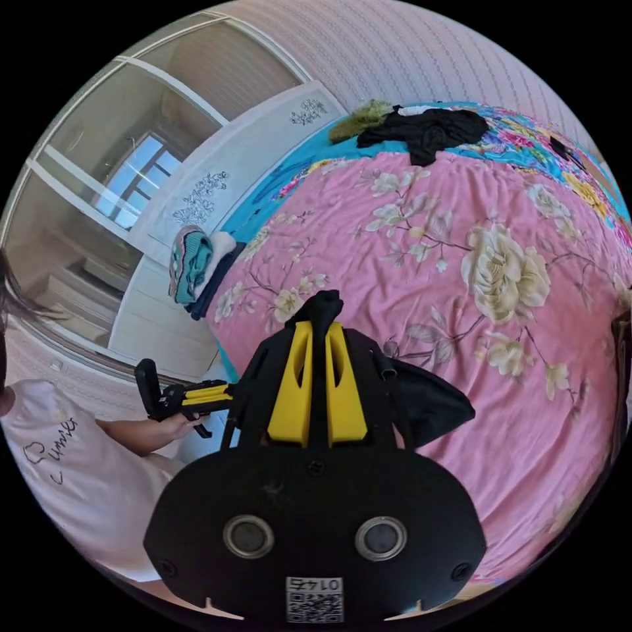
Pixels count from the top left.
**Roughly how much farther back than the spot at pixel (x=265, y=209) is the spot at pixel (x=243, y=208)?
A: 0.161 metres
B: 0.077 metres**
A

**From this vantage point, how far off is the spot at pixel (x=269, y=207)?
A: 0.765 metres
B: 1.502 metres**
A

**How far into the scene is the spot at pixel (x=447, y=357), counting from the camera?
A: 0.836 metres
B: 0.105 metres
C: 0.418 metres
D: 0.209 metres**
D

**The spot at pixel (x=265, y=209) is how far from the spot at pixel (x=447, y=357)?
A: 1.729 metres
B: 0.262 metres
C: 0.491 metres
D: 0.921 metres**
D

